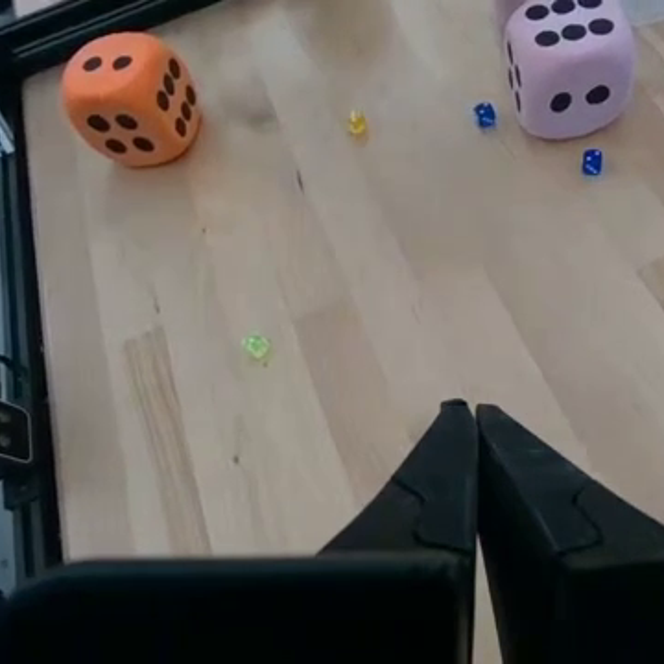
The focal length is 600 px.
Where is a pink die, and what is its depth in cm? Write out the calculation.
Location: (569, 35)
Opposite edges: (509, 70), (635, 70)
Span in the image = 635 − 509 = 126 px
Real span ≈ 8.9 cm
Distance = focal length × real span / span in the image = 600 × 8.9 / 126 = 42.4 cm
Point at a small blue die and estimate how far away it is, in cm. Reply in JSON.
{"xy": [594, 157], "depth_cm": 44.8}
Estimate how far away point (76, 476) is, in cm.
40.7
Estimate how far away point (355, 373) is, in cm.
40.9
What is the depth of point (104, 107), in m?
0.471
